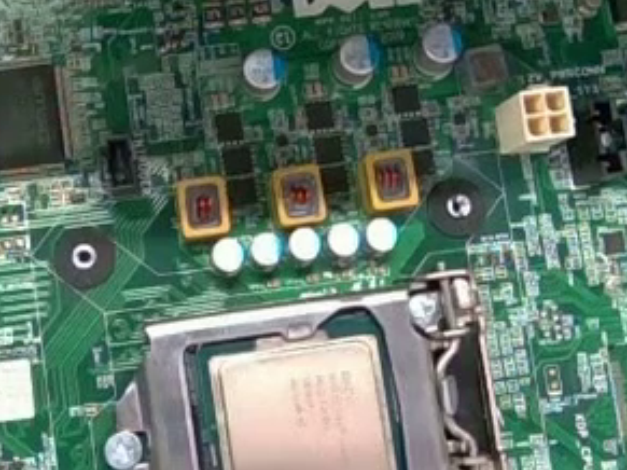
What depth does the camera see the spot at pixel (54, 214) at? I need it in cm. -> 16.3 centimetres.
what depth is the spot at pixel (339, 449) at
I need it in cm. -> 16.3 centimetres.
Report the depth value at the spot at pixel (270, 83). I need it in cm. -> 16.4 centimetres.
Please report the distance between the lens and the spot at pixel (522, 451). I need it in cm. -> 17.4 centimetres.
